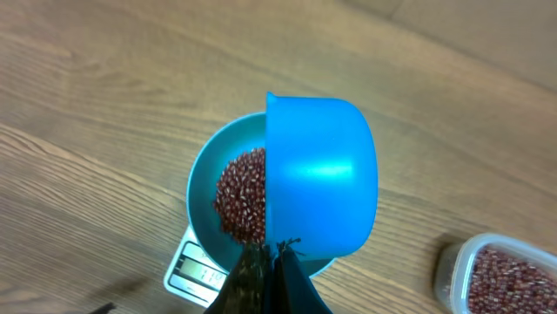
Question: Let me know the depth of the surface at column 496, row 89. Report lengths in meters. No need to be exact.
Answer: about 0.44 m

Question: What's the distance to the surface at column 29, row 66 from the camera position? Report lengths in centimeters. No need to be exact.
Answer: about 37 cm

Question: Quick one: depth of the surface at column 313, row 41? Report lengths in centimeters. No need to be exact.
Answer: about 43 cm

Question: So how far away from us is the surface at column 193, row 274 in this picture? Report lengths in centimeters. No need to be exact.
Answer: about 33 cm

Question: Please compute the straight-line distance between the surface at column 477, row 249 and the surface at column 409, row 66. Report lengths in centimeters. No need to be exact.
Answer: about 27 cm

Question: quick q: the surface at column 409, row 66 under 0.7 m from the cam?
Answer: yes

